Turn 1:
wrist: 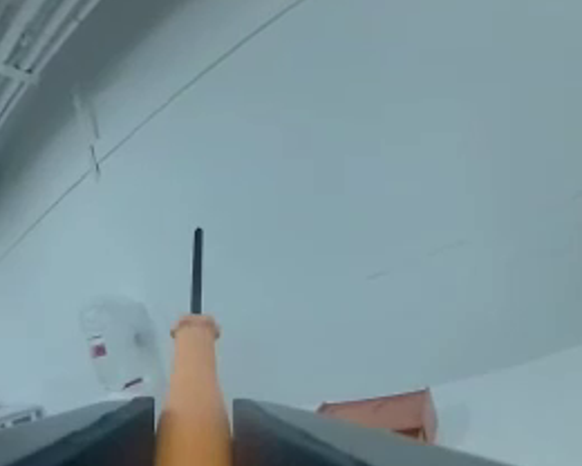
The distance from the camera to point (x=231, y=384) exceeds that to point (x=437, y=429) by 72 centimeters.
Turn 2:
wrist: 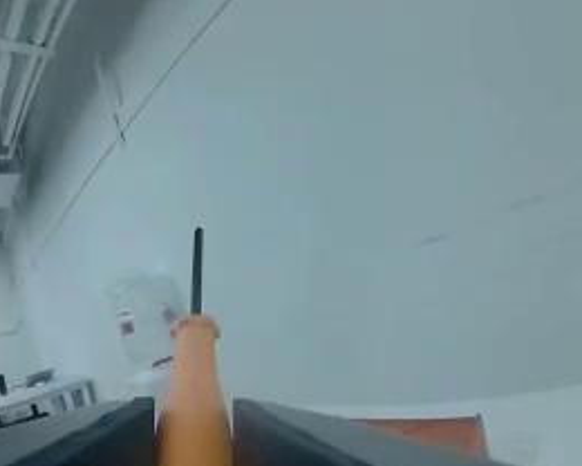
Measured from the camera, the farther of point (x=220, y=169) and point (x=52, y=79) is point (x=52, y=79).
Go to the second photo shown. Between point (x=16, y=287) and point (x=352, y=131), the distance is 522 centimeters.
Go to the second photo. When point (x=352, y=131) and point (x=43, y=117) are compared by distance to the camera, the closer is point (x=352, y=131).
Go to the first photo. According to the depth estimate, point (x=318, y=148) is 126 centimeters from the camera.
